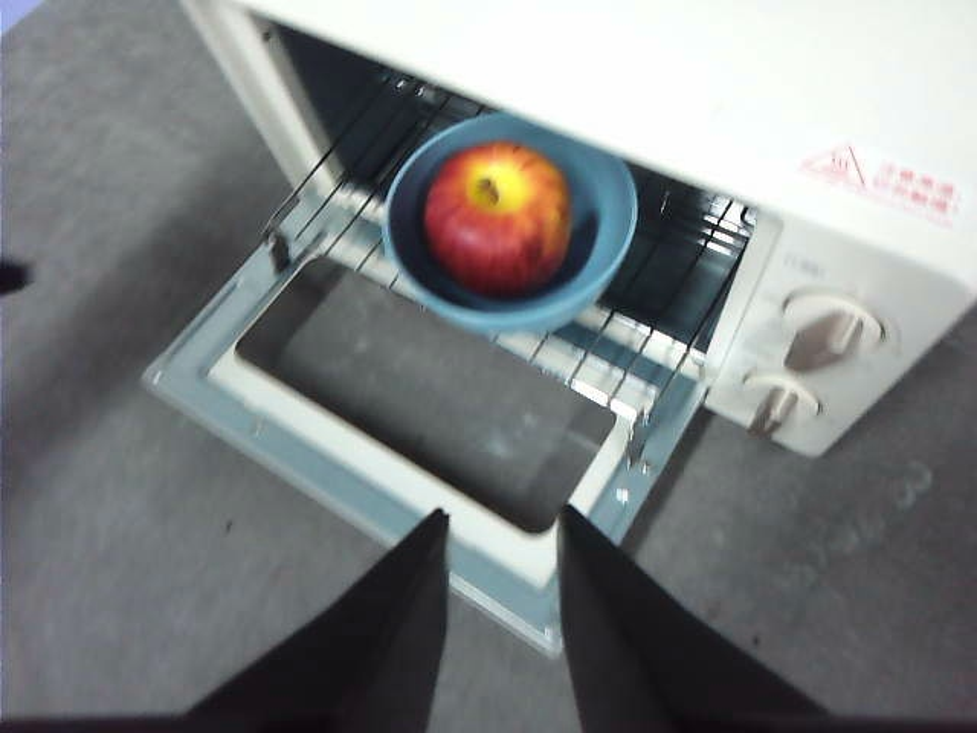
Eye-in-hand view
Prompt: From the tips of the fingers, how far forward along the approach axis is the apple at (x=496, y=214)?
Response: approximately 205 mm

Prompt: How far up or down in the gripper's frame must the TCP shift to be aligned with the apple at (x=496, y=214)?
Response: up: 24 mm

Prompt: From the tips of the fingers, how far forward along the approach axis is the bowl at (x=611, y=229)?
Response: approximately 217 mm

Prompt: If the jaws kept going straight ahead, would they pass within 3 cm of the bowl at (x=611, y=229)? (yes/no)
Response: no

